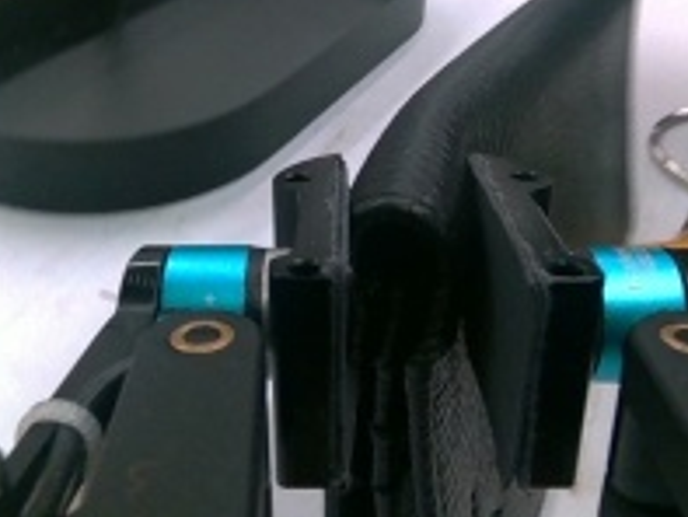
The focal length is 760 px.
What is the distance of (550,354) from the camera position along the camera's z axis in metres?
0.077

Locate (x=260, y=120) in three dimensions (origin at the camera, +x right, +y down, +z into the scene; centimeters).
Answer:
(-3.1, -5.1, 27.8)

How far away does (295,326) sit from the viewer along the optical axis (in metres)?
0.079

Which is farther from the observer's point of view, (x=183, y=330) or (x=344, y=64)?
(x=344, y=64)

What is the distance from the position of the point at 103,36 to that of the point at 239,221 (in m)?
0.172

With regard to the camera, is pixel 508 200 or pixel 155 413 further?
pixel 508 200

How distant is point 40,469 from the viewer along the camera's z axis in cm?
6.2

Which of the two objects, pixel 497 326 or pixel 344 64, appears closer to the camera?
pixel 497 326

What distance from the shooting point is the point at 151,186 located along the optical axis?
0.854 feet

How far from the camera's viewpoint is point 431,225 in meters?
0.090

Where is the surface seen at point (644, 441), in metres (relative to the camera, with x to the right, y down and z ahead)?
(0.029, 0.018, 0.074)

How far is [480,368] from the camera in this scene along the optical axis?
9.4 cm

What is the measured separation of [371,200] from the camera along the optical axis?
91mm

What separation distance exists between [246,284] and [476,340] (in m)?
0.030

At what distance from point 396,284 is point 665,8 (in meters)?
0.429

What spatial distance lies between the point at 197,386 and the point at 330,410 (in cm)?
2.2

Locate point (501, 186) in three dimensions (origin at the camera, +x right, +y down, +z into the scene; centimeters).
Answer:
(2.0, -0.9, 9.5)

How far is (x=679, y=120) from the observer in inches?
13.19

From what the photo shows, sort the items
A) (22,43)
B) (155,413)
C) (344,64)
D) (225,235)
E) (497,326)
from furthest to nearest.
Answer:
(22,43), (344,64), (225,235), (497,326), (155,413)

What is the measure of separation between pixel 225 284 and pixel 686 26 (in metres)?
0.420

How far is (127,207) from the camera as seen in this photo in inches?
10.31

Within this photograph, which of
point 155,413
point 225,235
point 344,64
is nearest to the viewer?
point 155,413

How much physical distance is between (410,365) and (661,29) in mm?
396
